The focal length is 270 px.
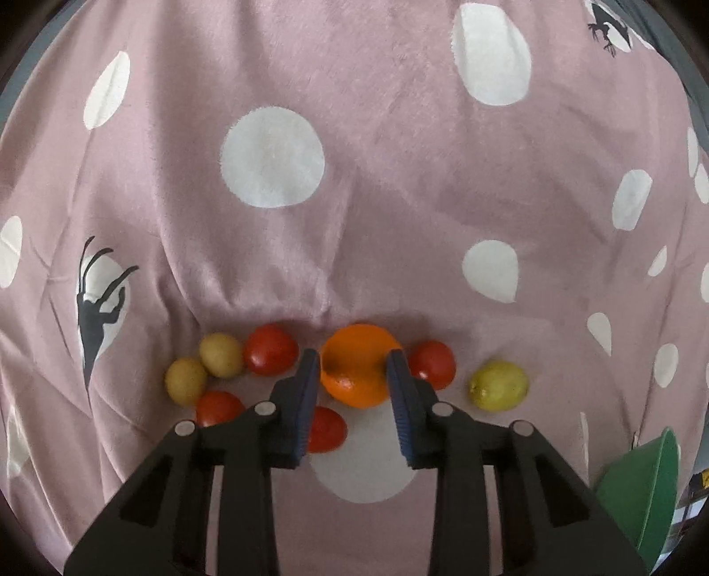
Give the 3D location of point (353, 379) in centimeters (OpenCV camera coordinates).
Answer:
(-0.1, 4.4, 12.8)

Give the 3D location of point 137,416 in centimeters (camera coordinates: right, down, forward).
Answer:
(-11.5, 6.6, 9.8)

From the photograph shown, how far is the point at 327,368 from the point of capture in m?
0.13

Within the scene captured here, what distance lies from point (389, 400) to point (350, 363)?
4.6cm

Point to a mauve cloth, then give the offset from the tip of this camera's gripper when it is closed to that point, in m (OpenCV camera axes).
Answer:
(399, 177), offset (0.030, -0.113, 0.043)

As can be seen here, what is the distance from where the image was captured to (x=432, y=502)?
122 mm

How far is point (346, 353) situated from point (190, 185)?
12.8cm

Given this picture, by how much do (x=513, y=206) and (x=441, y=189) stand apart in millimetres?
60

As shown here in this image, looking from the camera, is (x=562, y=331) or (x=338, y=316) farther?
(x=562, y=331)

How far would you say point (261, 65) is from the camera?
0.403ft

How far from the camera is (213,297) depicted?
13.5cm

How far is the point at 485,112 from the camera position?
0.424ft

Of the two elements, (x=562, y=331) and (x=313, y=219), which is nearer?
(x=313, y=219)

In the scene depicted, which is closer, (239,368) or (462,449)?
(462,449)

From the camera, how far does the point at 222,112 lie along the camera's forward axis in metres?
0.13

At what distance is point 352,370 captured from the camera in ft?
0.42

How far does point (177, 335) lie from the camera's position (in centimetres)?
13.2

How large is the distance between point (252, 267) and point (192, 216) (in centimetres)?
4.7

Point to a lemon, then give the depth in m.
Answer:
(499,385), 0.142 m
